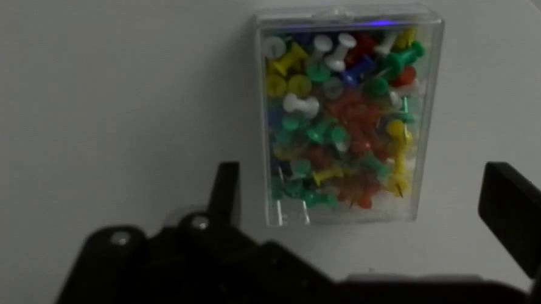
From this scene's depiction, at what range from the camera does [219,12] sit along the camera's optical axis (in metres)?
0.18

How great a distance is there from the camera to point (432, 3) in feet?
0.59

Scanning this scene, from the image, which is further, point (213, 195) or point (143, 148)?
point (143, 148)

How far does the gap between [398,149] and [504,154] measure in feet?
0.20

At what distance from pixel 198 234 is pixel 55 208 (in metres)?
0.14

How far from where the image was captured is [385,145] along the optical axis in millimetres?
194

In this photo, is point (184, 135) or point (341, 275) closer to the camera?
point (184, 135)

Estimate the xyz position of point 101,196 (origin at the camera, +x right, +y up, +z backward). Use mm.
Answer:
(-82, -21, -220)

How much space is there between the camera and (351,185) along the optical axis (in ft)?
0.67

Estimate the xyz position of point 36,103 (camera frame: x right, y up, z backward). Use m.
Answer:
(-0.102, 0.021, -0.195)

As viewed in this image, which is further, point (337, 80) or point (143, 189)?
point (143, 189)

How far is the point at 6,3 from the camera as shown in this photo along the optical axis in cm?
17.4

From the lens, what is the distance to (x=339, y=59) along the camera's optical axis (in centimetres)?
17.4

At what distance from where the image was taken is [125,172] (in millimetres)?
214

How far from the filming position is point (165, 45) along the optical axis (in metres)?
0.18

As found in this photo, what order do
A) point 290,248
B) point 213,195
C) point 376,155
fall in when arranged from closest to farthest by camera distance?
1. point 213,195
2. point 376,155
3. point 290,248

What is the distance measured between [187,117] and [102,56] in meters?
0.04

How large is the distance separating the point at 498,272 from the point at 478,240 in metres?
0.03

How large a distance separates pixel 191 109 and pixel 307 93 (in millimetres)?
54

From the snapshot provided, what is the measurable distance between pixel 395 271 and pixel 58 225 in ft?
0.59

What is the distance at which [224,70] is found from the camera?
190mm

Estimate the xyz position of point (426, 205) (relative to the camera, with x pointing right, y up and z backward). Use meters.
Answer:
(0.081, -0.028, -0.231)

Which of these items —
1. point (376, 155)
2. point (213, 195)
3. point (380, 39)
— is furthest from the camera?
point (376, 155)
